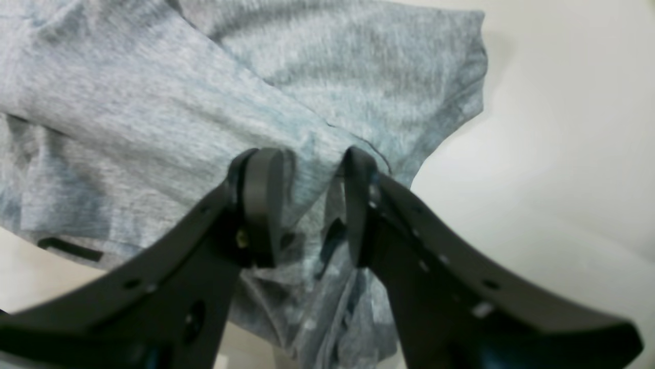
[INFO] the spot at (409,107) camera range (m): 0.149
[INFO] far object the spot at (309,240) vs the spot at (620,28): spot at (620,28)
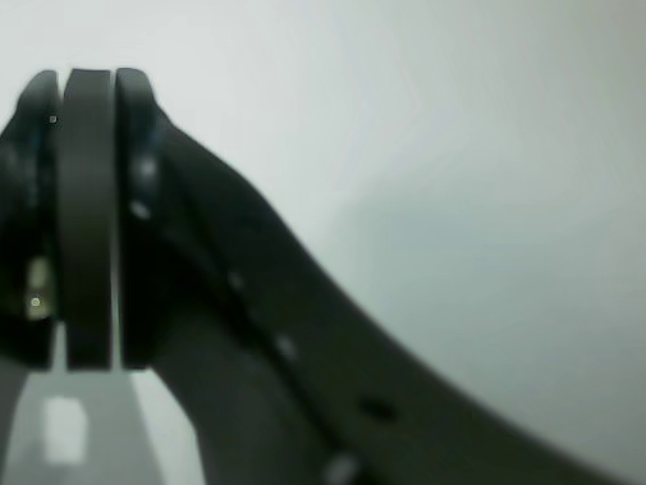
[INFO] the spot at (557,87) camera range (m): 0.195
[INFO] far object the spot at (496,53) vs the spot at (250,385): spot at (496,53)
